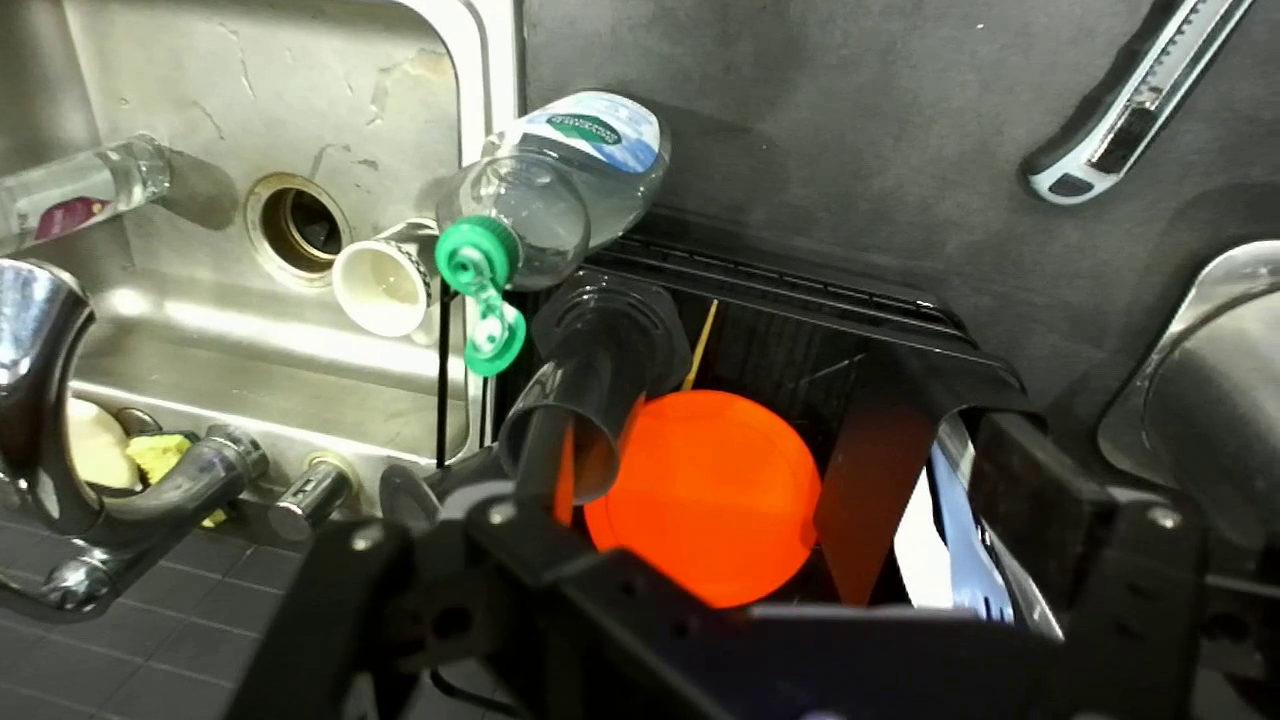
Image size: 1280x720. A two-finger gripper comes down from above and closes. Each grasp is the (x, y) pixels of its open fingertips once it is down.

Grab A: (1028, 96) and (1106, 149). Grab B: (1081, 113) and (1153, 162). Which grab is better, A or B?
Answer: B

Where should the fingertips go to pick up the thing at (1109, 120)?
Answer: [[1076, 108], [1156, 168]]

